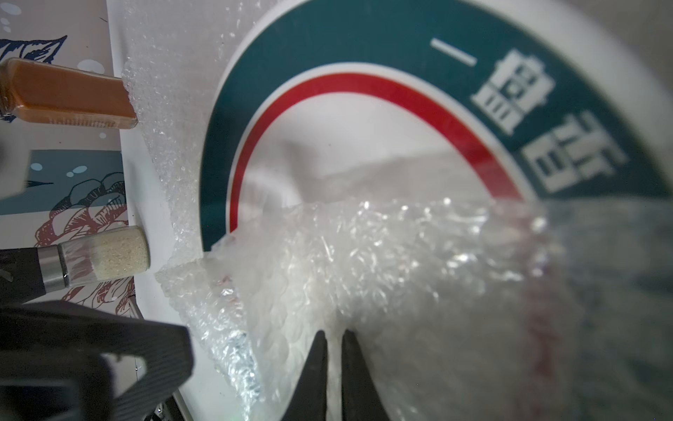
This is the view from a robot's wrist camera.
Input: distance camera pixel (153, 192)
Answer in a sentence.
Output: I'd say 10.7 inches.
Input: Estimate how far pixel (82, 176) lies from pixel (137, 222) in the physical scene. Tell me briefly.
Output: 5.2 inches or so.
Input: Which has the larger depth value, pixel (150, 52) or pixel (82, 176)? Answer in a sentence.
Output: My answer is pixel (82, 176).
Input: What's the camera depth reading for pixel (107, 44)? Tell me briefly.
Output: Close to 13.8 inches.
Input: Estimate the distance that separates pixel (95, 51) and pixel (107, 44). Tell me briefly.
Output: 0.7 inches or so.
